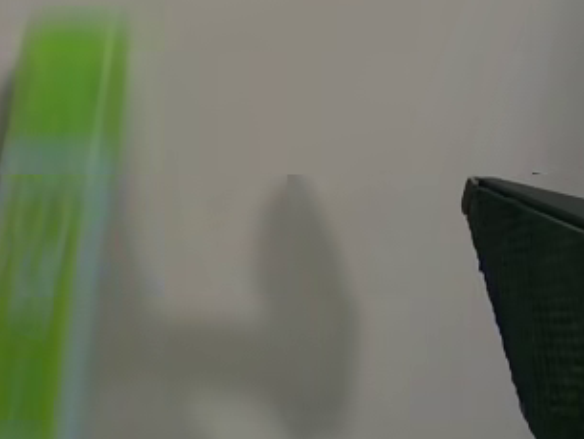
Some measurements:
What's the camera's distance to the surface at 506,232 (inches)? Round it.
4 in

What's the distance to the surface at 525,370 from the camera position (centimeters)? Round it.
9 cm

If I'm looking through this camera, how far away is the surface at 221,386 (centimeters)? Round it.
16 cm

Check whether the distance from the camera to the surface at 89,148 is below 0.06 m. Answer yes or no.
no

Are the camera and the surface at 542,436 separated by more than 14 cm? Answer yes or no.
no

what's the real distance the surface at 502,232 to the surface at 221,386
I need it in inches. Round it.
3 in

